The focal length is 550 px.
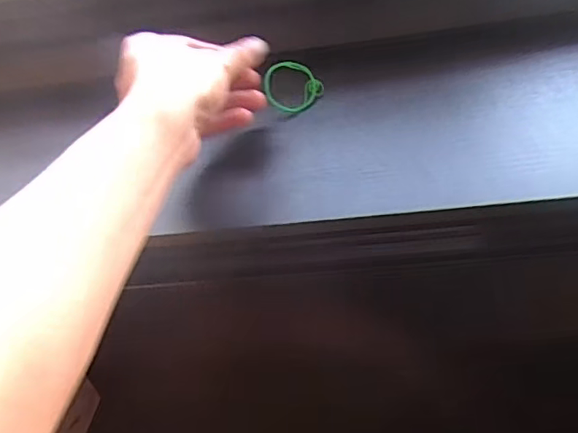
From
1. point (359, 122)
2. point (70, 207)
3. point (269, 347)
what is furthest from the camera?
point (269, 347)

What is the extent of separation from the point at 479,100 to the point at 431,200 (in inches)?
4.21

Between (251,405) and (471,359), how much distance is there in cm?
51.9

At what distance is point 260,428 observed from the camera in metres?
1.273

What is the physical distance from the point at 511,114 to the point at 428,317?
31.30 inches

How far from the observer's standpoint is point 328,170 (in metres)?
0.378

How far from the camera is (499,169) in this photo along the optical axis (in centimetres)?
35.2

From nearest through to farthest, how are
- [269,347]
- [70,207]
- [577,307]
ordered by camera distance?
[70,207]
[577,307]
[269,347]

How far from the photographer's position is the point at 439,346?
109.6cm

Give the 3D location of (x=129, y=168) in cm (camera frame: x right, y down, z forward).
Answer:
(-7.4, -2.2, 25.5)

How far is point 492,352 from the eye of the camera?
1.049 metres

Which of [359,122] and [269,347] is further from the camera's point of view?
[269,347]

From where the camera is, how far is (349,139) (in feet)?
1.299

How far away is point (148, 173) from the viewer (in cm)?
27.0

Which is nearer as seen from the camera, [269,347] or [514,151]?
[514,151]

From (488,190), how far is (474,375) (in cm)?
81.6

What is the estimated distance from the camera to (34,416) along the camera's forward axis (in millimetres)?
193

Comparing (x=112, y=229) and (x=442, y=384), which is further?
(x=442, y=384)

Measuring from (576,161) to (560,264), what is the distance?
78.5cm

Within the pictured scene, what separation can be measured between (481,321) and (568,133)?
29.90 inches

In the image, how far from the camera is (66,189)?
0.237m

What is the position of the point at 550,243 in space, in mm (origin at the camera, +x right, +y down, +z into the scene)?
(513, 52, 1080)

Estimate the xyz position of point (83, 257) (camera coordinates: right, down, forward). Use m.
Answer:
(-0.083, 0.017, 0.221)
